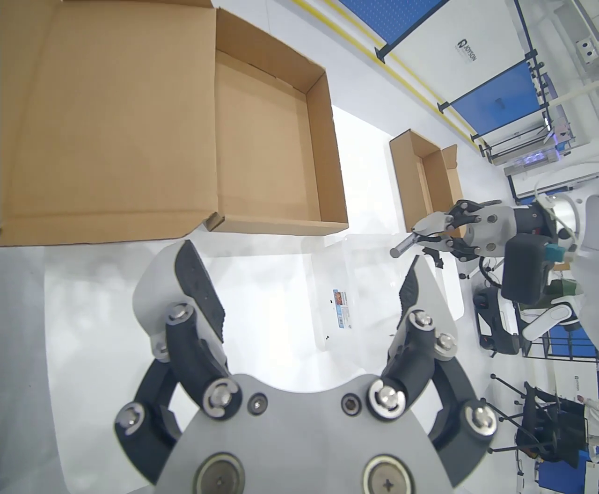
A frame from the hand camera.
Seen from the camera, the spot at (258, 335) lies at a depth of 0.318 m.
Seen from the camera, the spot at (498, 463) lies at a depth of 2.266 m.
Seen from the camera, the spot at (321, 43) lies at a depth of 1.699 m.
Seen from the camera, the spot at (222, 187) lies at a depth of 0.328 m.
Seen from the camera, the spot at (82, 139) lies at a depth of 0.225 m.
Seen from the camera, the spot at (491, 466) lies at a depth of 2.164 m.
